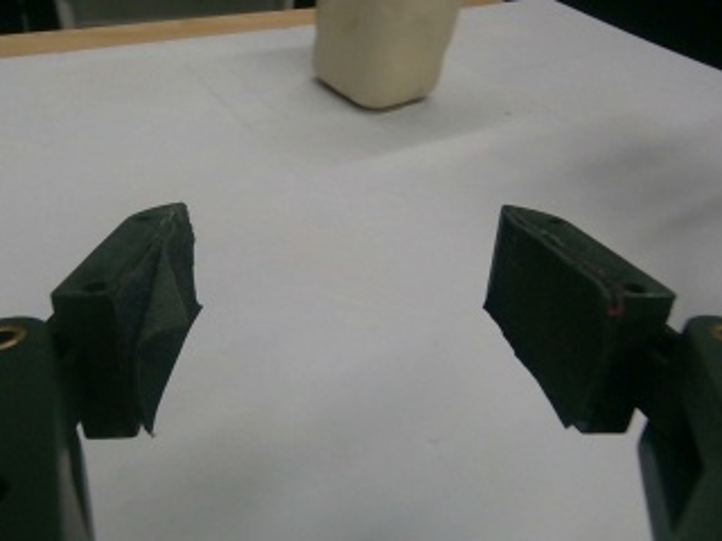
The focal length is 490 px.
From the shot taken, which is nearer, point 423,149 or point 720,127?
point 423,149

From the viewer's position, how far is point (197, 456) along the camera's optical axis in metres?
0.163

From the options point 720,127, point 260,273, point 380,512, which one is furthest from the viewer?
point 720,127

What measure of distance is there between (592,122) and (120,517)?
42.4 centimetres

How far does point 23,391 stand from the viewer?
0.057 m

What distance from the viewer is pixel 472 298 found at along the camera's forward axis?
0.242 m

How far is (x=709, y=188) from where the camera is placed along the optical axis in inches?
14.36

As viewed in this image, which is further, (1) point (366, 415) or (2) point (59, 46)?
(2) point (59, 46)

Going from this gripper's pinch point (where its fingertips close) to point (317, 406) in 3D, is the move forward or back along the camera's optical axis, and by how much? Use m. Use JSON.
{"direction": "forward", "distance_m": 0.078}

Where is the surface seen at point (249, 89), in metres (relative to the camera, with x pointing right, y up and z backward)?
(-0.084, 0.137, -0.362)

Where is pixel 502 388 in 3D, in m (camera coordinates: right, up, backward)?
(0.058, -0.049, -0.208)

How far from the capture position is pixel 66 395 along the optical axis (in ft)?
0.208

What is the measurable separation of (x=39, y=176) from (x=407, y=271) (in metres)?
0.204

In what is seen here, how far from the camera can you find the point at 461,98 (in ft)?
1.341

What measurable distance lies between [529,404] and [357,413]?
7.1 centimetres

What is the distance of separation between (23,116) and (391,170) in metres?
0.235

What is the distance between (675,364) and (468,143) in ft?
0.983

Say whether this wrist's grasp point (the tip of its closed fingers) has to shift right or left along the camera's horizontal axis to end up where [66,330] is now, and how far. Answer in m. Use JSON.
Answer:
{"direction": "left", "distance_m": 0.039}

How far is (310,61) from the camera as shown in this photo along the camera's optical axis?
1.359 ft

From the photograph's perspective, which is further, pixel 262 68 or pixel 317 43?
pixel 262 68

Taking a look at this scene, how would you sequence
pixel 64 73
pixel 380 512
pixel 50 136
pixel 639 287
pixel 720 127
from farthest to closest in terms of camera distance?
pixel 720 127 → pixel 64 73 → pixel 50 136 → pixel 380 512 → pixel 639 287

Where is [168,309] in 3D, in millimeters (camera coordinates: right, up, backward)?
(-36, -7, -87)

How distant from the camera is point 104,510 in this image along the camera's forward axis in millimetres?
146

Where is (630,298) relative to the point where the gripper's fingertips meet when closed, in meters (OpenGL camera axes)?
(0.045, -0.009, 0.032)

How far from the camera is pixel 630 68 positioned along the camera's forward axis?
524mm

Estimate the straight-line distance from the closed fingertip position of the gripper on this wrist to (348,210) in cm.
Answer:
17.1

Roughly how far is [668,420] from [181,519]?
0.137 metres
